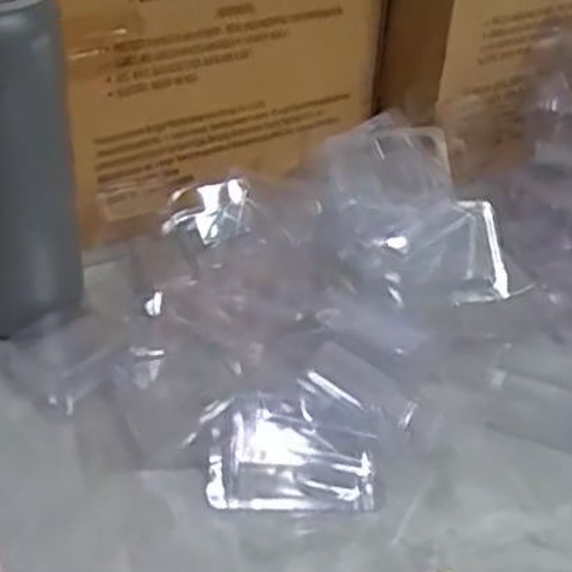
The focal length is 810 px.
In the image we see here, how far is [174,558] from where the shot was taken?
1.383 feet

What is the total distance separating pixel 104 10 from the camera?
0.53m

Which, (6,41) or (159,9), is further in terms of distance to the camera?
(159,9)

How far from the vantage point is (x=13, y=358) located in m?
0.54

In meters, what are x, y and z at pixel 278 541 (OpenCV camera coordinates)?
(-0.004, 0.127, 0.425)

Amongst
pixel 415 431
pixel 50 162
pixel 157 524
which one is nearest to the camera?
pixel 157 524

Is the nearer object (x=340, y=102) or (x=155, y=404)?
(x=155, y=404)

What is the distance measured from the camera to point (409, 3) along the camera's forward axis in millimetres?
642

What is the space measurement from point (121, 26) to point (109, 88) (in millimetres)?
45

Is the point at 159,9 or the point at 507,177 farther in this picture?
the point at 507,177

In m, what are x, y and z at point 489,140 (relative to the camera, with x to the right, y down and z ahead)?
(0.182, -0.130, 0.716)

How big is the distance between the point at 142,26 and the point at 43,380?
0.25m

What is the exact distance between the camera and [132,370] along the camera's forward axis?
1.618ft

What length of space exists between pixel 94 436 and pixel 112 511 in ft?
0.18

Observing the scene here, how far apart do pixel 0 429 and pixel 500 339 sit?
31.6cm

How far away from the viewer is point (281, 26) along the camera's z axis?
0.62 meters

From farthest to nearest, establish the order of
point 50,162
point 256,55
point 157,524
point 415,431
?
point 256,55 → point 50,162 → point 415,431 → point 157,524

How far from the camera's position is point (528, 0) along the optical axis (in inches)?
25.81

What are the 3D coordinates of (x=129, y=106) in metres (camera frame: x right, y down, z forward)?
(-0.115, -0.131, 0.582)

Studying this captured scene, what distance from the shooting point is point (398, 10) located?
0.65 m

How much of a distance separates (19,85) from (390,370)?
0.936 ft

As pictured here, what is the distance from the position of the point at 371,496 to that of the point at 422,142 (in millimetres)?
289

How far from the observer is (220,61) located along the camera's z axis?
60.6 centimetres
